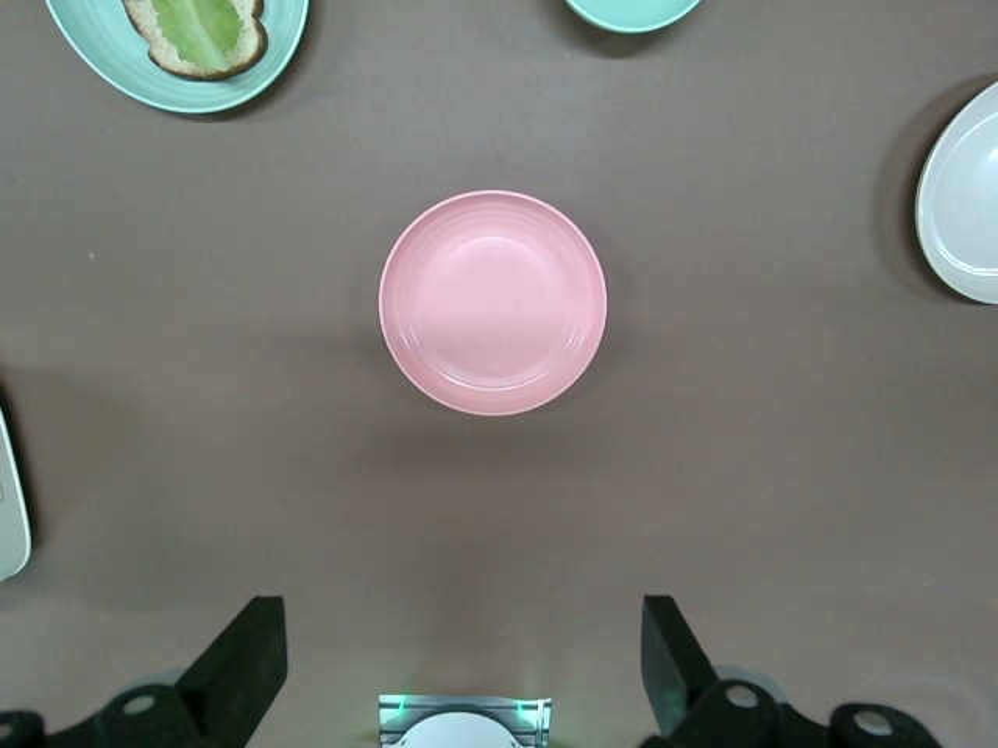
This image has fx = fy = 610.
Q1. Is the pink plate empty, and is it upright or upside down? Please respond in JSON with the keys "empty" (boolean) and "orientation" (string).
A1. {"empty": true, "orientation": "upright"}

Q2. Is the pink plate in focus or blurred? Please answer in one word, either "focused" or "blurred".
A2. Focused

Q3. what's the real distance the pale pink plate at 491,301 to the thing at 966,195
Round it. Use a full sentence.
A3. In the real scene, the pale pink plate at 491,301 and the thing at 966,195 are separated by 42 cm, point to point.

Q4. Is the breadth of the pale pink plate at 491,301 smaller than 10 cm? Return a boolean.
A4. false

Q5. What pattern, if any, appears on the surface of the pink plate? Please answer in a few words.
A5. No pattern; plain and glossy

